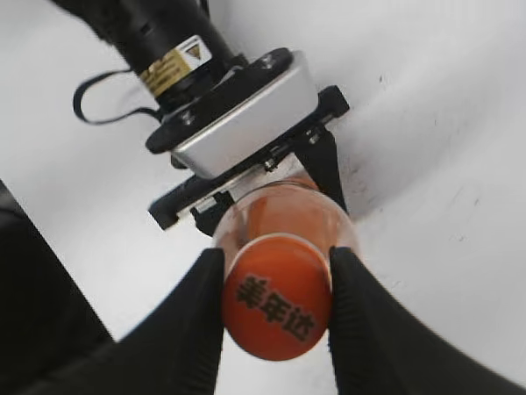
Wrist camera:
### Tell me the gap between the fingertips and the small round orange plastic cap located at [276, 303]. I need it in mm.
I'd put it at 20mm.

